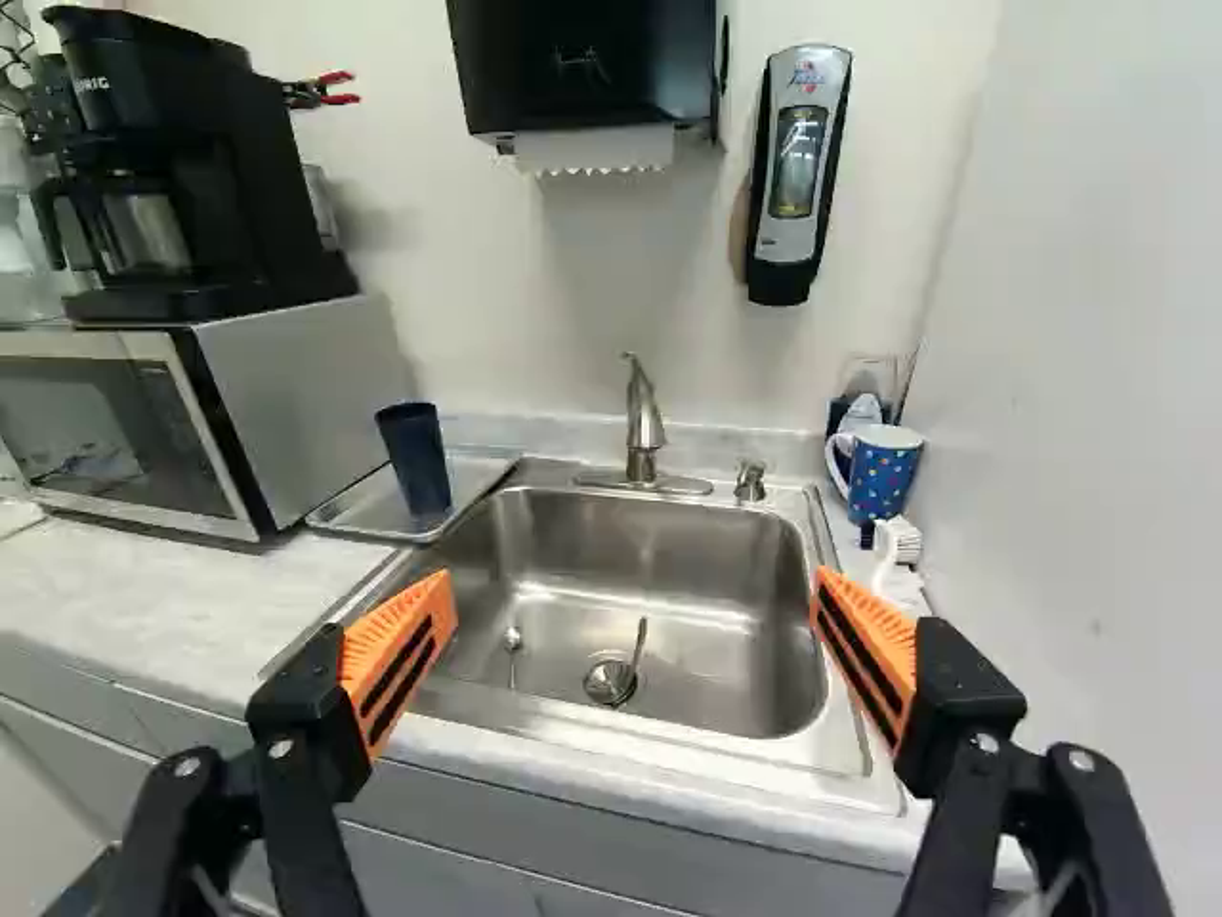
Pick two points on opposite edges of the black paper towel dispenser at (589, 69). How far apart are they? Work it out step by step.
Physical size ≈ 27.8 cm
Endpoints: (457, 69), (711, 69)
Size in the image = 711 − 457 = 254 px
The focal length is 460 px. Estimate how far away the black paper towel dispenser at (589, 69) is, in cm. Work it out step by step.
Distance from the camera = focal length × physical size ÷ size in the image = 460 × 27.8 ÷ 254 = 50.3 cm
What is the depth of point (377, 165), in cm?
79.1
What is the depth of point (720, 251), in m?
0.743
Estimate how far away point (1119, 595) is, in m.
0.293
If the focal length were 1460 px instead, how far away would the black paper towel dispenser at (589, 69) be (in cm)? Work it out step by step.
Distance from the camera = focal length × physical size ÷ size in the image = 1460 × 27.8 ÷ 254 = 159.8 cm
